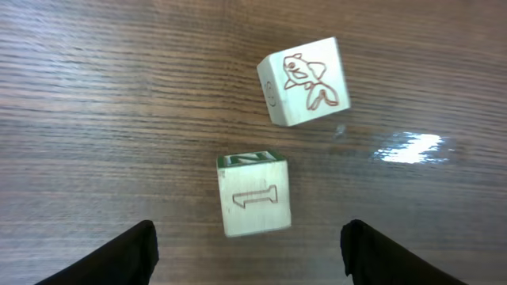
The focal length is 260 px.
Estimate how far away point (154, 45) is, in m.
0.125
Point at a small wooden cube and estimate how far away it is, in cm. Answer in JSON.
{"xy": [252, 172], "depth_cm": 10.7}
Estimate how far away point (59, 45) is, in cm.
11.9
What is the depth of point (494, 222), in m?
0.166
